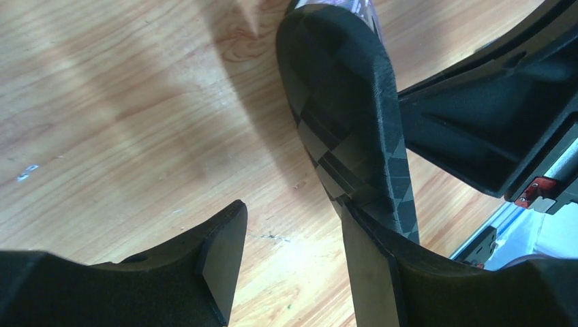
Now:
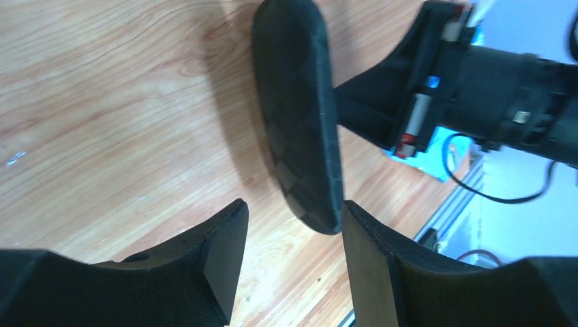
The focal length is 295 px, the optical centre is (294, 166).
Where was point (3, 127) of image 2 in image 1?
[9, 135]
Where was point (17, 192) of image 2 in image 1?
[33, 211]
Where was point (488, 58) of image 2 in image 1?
moved
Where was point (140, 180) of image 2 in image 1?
[175, 191]
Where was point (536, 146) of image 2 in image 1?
moved
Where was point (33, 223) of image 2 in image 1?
[55, 243]
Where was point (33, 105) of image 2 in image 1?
[42, 106]
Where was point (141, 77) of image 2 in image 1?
[176, 65]
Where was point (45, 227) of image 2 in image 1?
[68, 247]
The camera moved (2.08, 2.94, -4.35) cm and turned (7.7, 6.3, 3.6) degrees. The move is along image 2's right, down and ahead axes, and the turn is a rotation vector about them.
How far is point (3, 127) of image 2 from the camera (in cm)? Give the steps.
In image 1: (9, 135)
Lens distortion: small
With the camera's turn undone = (9, 135) rotated by (-7.7, -6.3, -3.6) degrees = (-61, 195)
Disparity in y = 195 - 127 = 68 px
Pixels from centre = 195 - 166 = 29 px
Depth = (focal length * move down - pixels from centre * move ahead) / disparity = (295 * 2.94 - 29 * (-4.35)) / 68 = (867.3 - (-126.15)) / 68 = 993.45 / 68 = 14.6 cm
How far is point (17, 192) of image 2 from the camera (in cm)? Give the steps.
In image 1: (33, 211)
Lens distortion: small
With the camera's turn undone = (33, 211) rotated by (-7.7, -6.3, -3.6) degrees = (-38, 281)
Disparity in y = 281 - 192 = 89 px
Pixels from centre = 281 - 166 = 115 px
Depth = (focal length * move down - pixels from centre * move ahead) / disparity = (295 * 2.94 - 115 * (-4.35)) / 89 = (867.3 - (-500.25)) / 89 = 1367.55 / 89 = 15.4 cm
